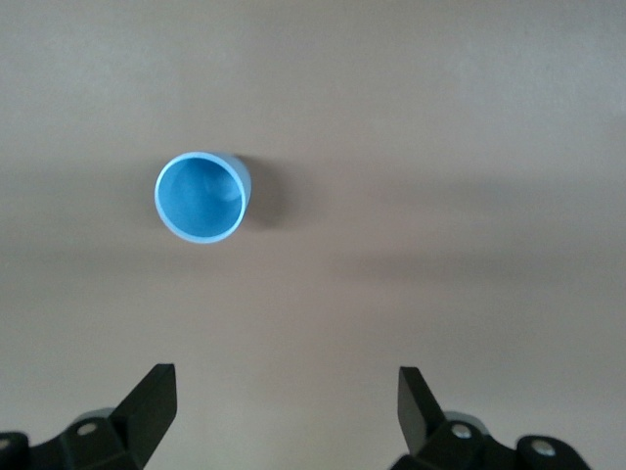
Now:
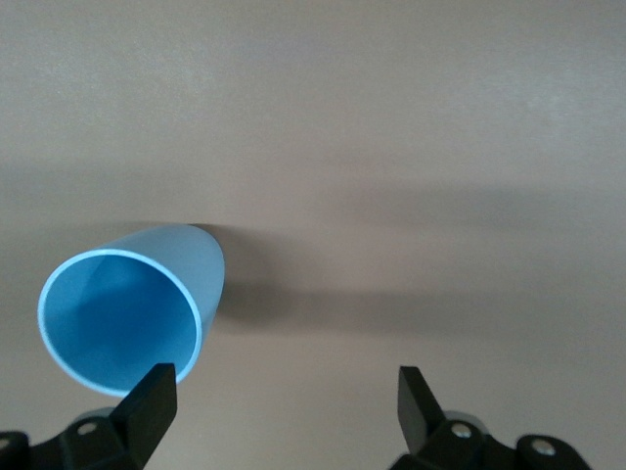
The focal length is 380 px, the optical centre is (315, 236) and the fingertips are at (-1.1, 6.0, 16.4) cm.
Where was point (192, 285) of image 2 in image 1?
[241, 178]
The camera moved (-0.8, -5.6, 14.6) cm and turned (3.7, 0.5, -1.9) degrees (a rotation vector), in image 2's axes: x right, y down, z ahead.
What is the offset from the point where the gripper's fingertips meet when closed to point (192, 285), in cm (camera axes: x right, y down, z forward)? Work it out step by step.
Match in image 1: (241, 178)
Lens distortion: small
With the camera's turn undone = (241, 178) rotated by (-3.7, -0.5, 1.9) degrees = (240, 200)
Shift in y = 200 − 285 = -85 px
Pixels from centre = 200 − 236 = -36 px
Depth = (focal length × move down − pixels from centre × move ahead) / shift = (380 × (-5.6) − (-36) × 14.6) / (-85) = (-2128 − (-525.6)) / (-85) = -1602.4 / (-85) = 18.9 cm
Right of the camera = (x − centre x) × depth / focal length = (192 − 315) × 18.9 / 380 = -6.1 cm
Down from the camera = (y − centre y) × depth / focal length = (285 − 236) × 18.9 / 380 = 2.4 cm
Offset = (right, down, depth) − fingertips = (-6.1, 2.4, 18.9) − (-1.1, 6.0, 16.4) = (-5.0, -3.6, 2.5) cm
Between the fingers? no
